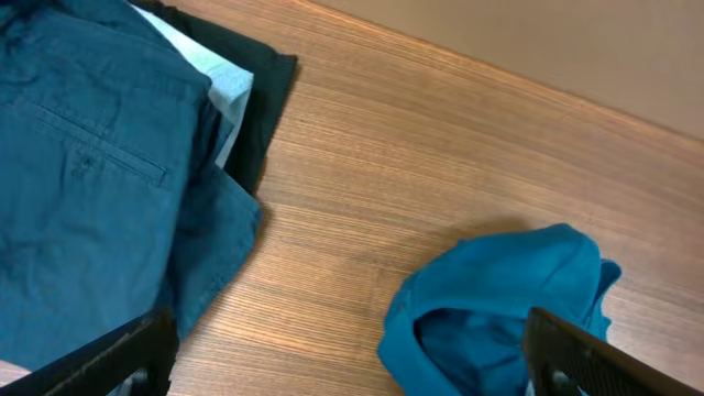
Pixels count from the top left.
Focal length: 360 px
sideways offset of the black garment at column 248, row 53 from fingertips (centimeters; use signs: + is right)	-11.3
the black garment at column 248, row 53 forward distance from tips along the approach axis (centimeters)	34.1
